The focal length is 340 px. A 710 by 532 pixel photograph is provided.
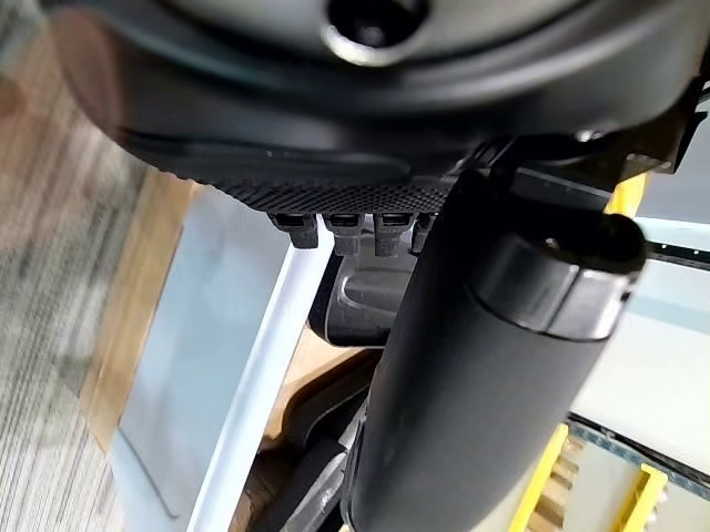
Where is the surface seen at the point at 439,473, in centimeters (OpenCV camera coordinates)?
(1.8, 5.1, 9.0)

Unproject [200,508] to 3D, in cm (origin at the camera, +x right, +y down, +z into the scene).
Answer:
(-16.9, 22.4, 33.6)

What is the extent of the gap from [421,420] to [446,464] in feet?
0.047

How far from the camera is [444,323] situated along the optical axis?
0.074 meters

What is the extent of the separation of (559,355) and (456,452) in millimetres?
36

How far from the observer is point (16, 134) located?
42.8 cm

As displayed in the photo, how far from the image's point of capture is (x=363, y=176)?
6.7 cm

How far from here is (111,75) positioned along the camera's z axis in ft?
0.160

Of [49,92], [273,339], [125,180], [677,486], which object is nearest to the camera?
[273,339]

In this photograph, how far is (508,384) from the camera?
73 millimetres

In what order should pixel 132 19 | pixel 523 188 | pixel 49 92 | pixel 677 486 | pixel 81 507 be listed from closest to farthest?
pixel 132 19
pixel 523 188
pixel 49 92
pixel 81 507
pixel 677 486

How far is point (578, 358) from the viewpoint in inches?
2.75

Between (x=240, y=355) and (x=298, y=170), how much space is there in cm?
33.5

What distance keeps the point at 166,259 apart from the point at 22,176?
7.81 inches

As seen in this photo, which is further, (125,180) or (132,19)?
(125,180)

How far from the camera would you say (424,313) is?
7.8 cm

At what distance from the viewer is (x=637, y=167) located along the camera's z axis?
0.201ft

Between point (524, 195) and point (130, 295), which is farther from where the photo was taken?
point (130, 295)

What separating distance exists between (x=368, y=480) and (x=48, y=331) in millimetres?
655

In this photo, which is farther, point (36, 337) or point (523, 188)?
point (36, 337)

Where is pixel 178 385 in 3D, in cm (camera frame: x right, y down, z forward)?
(-24.7, 13.3, 43.6)

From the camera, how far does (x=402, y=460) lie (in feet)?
0.303

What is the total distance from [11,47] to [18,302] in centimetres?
33.6
